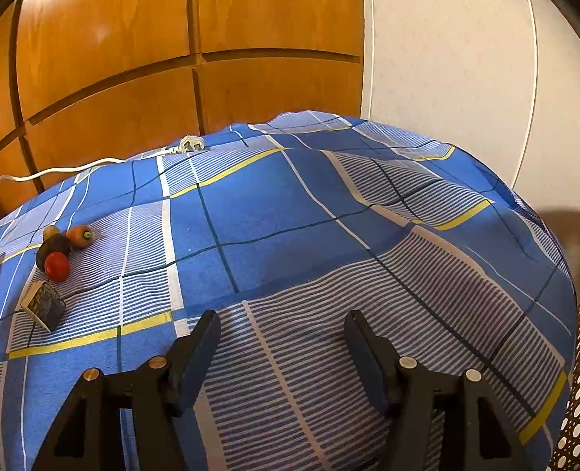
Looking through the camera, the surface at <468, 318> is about 10.4 centimeters away.
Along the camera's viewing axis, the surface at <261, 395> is 8.8 centimeters out.
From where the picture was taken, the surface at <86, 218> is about 20.7 centimeters away.
